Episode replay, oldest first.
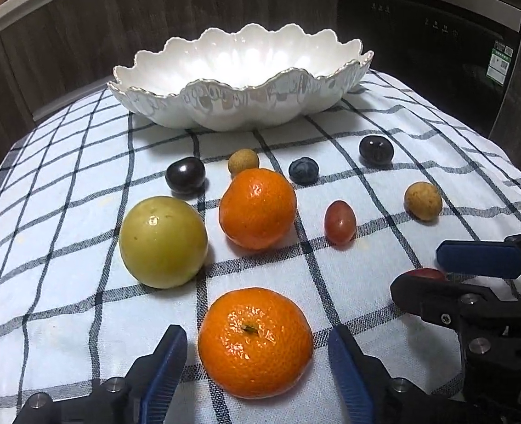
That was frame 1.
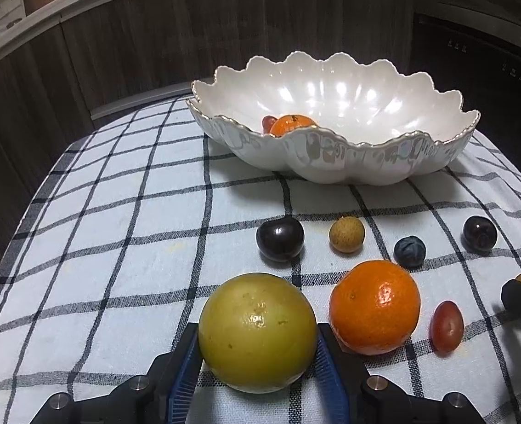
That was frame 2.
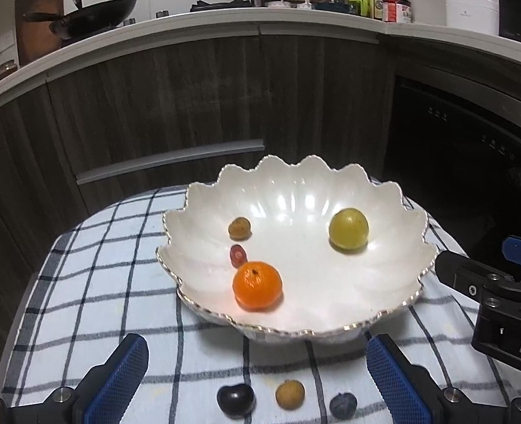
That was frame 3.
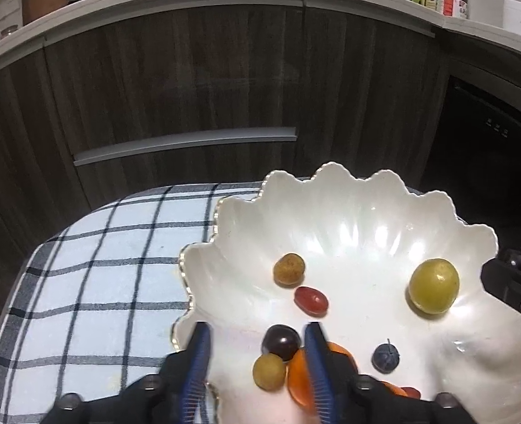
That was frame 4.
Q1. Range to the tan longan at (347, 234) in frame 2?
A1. 16.5 cm

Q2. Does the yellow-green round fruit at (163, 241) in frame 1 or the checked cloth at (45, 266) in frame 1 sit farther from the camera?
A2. the checked cloth

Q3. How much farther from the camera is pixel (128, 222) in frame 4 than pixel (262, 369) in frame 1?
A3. 22.3 cm

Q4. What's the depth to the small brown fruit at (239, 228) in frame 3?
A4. 33.9 cm

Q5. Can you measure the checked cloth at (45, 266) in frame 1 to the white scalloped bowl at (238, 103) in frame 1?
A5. 18.6 cm

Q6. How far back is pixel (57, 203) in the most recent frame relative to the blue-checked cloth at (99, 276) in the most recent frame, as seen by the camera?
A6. 44.6 cm

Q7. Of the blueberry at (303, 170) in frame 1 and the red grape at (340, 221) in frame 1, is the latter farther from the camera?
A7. no

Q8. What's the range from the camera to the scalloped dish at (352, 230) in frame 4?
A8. 27.6 cm

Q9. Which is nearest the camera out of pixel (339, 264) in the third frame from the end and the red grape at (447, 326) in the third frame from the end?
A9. the red grape at (447, 326) in the third frame from the end

